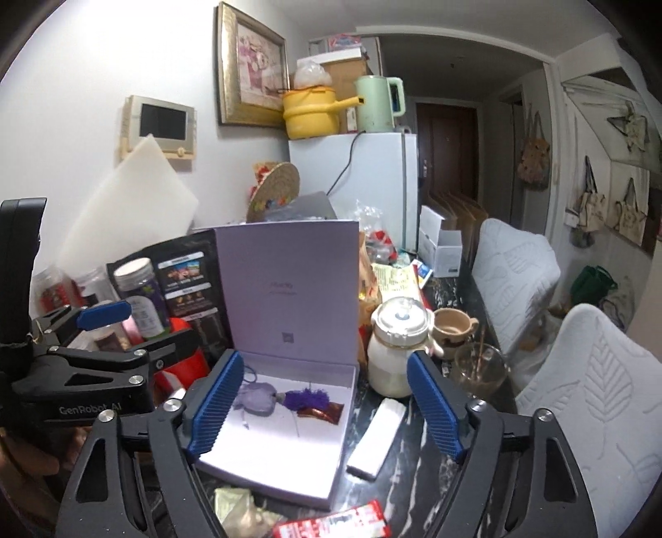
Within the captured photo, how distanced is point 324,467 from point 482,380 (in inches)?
9.97

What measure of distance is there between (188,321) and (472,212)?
114.4 cm

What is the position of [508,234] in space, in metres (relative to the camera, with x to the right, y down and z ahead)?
(0.542, -0.141, 0.606)

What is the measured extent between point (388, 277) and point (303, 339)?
33.1 centimetres

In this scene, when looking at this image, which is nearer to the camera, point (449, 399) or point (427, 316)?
point (449, 399)

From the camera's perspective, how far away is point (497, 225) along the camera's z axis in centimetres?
65.2

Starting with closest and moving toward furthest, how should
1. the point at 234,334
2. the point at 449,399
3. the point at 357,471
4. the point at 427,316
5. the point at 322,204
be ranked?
the point at 449,399, the point at 357,471, the point at 427,316, the point at 234,334, the point at 322,204

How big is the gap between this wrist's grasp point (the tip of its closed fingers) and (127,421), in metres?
0.10

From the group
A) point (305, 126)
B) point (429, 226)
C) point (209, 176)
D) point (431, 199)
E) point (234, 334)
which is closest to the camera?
point (234, 334)

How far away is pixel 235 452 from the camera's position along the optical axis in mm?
303

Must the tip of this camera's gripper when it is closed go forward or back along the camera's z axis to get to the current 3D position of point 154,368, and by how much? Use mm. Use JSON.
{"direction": "back", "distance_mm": 25}

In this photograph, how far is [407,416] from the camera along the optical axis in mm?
351

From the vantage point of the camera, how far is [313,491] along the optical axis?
0.25 metres

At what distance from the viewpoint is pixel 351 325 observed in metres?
0.37

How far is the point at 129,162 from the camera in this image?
0.37 metres

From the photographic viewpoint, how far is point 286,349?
40.9 centimetres

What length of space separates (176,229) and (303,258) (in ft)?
1.23

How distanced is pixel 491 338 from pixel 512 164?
2834 millimetres

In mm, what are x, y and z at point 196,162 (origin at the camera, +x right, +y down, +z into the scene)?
(-361, -333, 587)

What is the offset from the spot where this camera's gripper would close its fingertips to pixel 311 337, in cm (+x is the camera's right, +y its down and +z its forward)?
(-2.3, 5.0, 26.0)

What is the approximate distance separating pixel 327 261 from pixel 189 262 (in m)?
0.24

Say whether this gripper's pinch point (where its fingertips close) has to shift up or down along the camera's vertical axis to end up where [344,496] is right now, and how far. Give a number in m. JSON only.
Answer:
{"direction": "down", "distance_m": 0.241}

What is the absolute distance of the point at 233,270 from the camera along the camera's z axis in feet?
1.25

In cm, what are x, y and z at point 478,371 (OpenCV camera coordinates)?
(22.1, 13.0, 30.6)

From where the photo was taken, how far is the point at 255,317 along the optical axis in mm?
401

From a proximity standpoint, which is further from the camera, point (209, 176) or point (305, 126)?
point (305, 126)

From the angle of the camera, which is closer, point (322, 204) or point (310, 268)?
point (310, 268)
